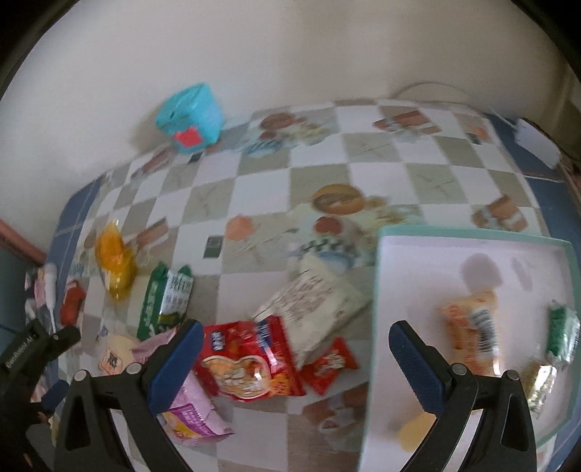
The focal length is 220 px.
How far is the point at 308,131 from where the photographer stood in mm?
268

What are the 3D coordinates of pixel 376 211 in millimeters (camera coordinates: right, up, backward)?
(78, 43, -202)

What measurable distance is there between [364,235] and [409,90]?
29.3 centimetres

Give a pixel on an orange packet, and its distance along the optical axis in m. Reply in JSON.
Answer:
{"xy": [472, 326], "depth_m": 0.112}

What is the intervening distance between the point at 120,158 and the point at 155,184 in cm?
21.5

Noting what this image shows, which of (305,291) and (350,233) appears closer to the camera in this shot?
(305,291)

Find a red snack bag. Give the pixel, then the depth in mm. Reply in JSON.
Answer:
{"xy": [243, 363], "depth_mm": 136}

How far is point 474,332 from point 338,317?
10.3 cm

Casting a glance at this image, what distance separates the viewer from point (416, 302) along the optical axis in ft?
0.526

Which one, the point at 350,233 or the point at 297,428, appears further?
the point at 350,233

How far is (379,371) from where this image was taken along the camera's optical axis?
0.145m

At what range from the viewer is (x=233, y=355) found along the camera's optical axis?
0.138 m

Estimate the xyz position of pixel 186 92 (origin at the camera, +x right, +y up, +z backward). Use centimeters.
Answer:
(-16.0, 24.0, -23.4)

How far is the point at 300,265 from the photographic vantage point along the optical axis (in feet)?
0.589

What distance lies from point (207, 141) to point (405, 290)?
324mm

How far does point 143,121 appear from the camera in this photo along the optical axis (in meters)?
0.292

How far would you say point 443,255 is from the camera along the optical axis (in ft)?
0.556

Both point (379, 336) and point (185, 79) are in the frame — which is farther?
point (185, 79)

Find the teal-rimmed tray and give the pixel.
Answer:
(377, 275)

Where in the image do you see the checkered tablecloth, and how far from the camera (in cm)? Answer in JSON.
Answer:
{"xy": [261, 196], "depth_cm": 23.4}

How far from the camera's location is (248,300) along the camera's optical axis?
0.190 m
